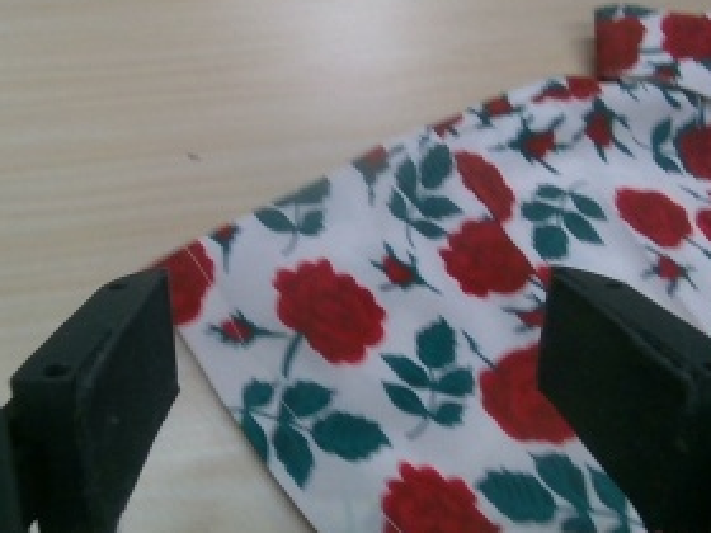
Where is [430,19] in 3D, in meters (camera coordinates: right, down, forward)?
(0.036, -0.122, 0.275)

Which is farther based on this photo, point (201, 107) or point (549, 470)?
point (201, 107)

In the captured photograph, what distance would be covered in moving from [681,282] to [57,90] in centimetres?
25.3

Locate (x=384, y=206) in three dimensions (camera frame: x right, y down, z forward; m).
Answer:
(0.010, -0.022, 0.210)

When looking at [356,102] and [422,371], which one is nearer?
[422,371]

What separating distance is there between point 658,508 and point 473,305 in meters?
0.121

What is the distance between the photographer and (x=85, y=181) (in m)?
0.194

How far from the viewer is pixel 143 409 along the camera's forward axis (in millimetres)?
83

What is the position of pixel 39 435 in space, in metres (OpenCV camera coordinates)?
(-0.039, 0.021, 0.064)

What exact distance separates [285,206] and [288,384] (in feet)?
0.222

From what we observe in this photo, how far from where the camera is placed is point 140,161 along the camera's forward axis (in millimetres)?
202

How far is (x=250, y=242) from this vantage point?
0.634ft

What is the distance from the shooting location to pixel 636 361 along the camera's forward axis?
0.080m

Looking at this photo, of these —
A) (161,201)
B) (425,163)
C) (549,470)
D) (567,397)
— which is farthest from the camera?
(425,163)

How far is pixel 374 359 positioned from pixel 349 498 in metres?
0.043

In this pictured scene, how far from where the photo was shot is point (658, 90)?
24.4 cm

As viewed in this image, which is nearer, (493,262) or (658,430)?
(658,430)

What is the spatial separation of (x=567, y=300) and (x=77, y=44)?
22.9 centimetres

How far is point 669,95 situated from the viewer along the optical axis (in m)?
0.245

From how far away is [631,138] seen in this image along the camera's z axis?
0.247 metres

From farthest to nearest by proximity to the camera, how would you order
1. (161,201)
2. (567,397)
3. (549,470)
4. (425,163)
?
1. (425,163)
2. (161,201)
3. (549,470)
4. (567,397)

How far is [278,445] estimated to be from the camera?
0.159 metres

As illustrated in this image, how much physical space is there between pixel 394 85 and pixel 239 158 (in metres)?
0.081
